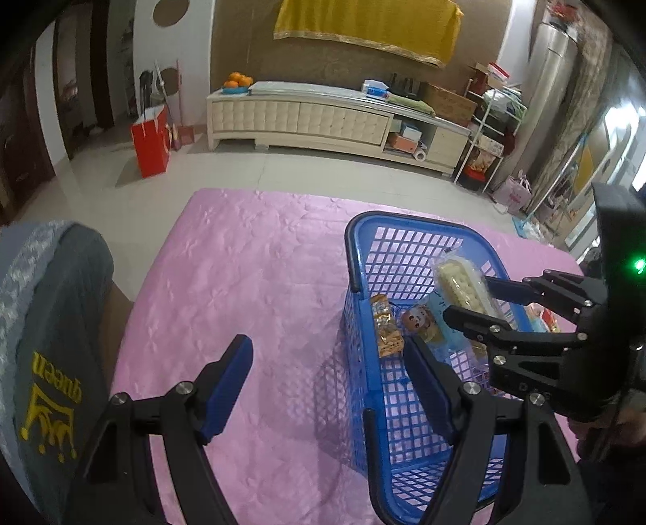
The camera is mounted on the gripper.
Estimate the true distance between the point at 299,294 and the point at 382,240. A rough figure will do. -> about 125 millimeters
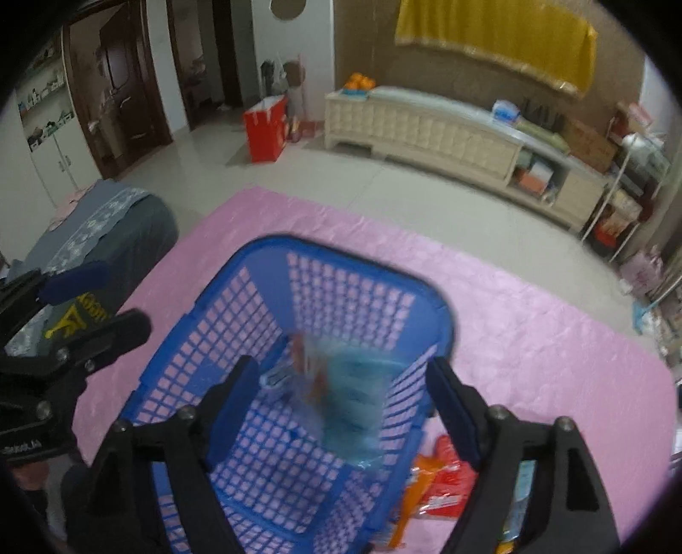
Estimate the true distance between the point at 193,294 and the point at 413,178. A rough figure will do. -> about 1286 millimeters
